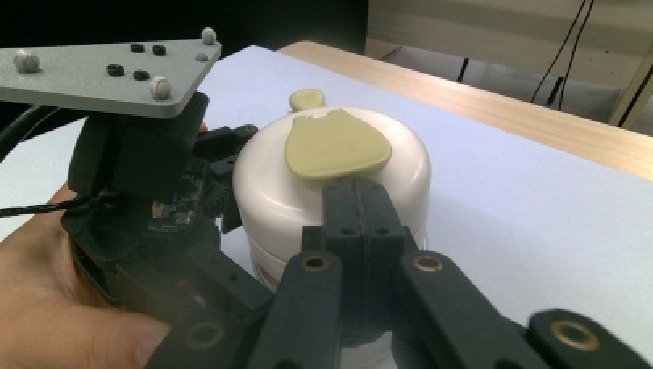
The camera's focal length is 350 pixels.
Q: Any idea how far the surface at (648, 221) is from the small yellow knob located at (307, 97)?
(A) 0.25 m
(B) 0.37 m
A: (A) 0.25 m
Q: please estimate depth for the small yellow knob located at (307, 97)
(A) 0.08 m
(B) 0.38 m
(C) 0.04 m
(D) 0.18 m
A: (D) 0.18 m
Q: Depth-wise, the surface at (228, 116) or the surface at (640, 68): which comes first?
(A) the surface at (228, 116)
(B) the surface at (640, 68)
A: (A) the surface at (228, 116)
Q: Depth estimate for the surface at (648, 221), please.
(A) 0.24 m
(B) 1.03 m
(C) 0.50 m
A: (A) 0.24 m
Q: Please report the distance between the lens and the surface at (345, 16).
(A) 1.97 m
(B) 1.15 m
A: (B) 1.15 m
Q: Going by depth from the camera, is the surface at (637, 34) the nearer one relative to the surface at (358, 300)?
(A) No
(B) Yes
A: (A) No
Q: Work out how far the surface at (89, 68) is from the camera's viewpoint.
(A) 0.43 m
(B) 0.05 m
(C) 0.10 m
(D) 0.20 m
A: (C) 0.10 m
